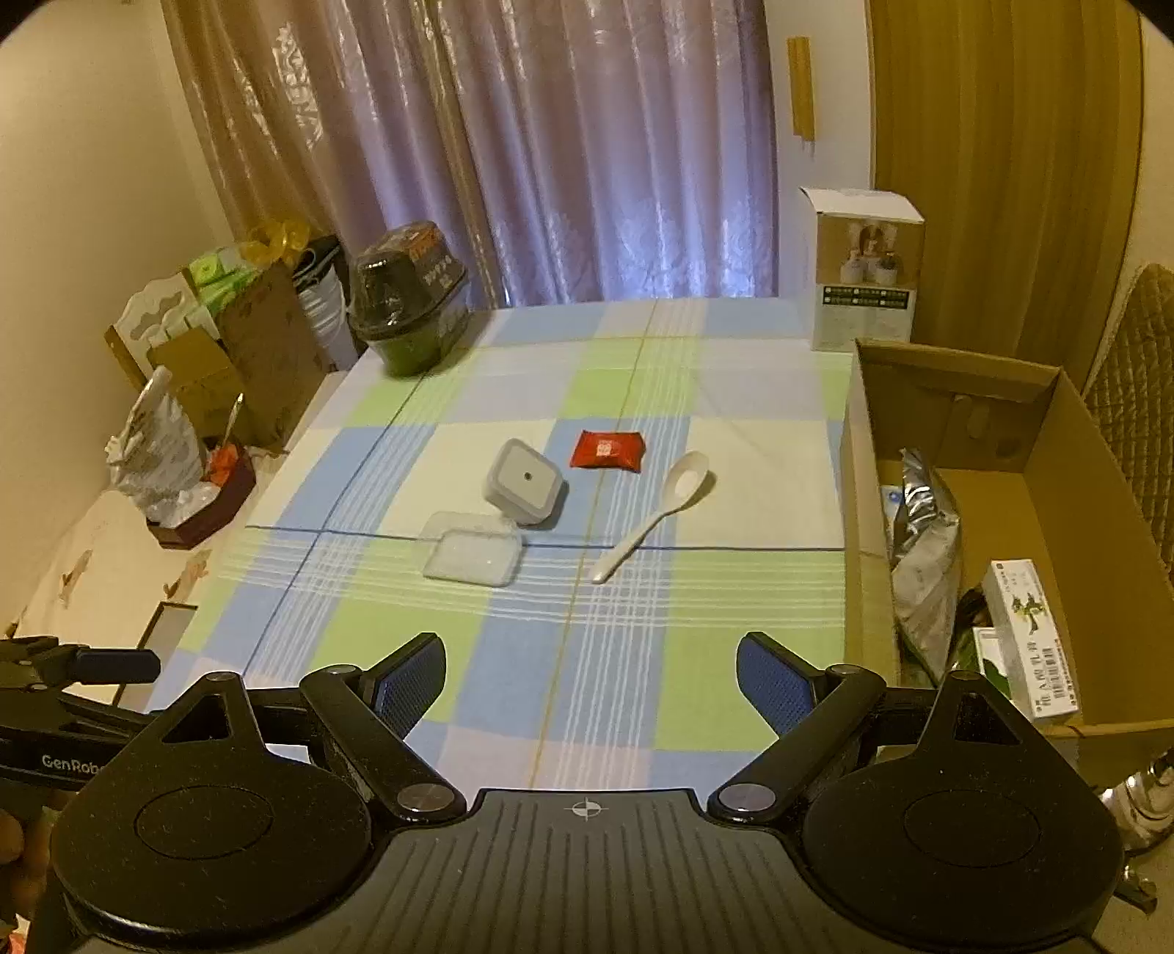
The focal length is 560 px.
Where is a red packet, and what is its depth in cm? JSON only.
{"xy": [613, 448], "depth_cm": 53.0}
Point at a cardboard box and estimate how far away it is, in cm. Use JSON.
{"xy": [1009, 432], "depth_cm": 40.4}
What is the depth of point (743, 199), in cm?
133.5
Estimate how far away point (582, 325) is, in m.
0.745
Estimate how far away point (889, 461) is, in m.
0.475
